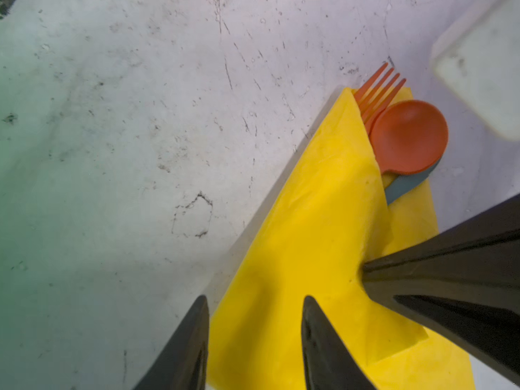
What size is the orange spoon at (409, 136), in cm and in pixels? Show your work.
Real size ≈ 4.1 cm
Endpoints: (398, 102), (421, 171)
Size in pixels = √((421 - 398)² + (171 - 102)²) = 73 px
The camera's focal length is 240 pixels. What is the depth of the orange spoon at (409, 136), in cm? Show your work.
Distance from the camera = focal length · real size / size in pixels = 240 · 4.1 / 73 = 13.5 cm
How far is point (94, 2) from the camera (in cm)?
14.5
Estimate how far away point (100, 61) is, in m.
0.139
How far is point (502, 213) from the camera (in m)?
0.094
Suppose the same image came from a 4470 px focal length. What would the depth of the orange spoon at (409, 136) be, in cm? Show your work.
Distance from the camera = focal length · real size / size in pixels = 4470 · 4.1 / 73 = 251.1 cm
